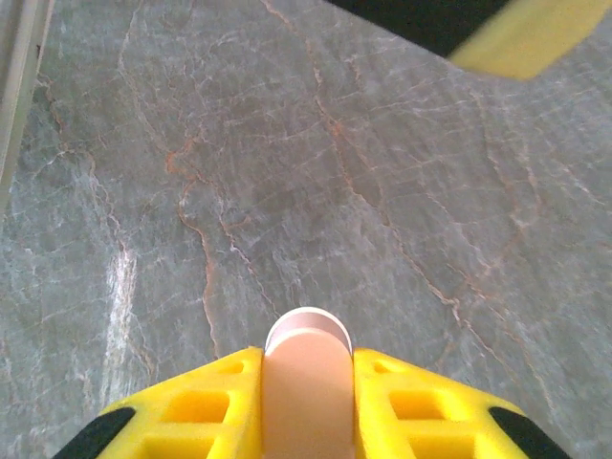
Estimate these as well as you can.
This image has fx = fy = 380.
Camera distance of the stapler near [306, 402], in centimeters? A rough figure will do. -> The stapler near [306, 402] sits about 8 cm away.
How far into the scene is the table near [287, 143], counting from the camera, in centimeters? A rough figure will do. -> Depth: 23 cm.
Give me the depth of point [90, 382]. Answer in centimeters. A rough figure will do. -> I'd say 18 cm.
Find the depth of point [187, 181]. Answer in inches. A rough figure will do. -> Roughly 8 in.
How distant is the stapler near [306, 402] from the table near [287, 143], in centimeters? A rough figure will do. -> Roughly 17 cm.
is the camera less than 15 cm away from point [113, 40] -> nope
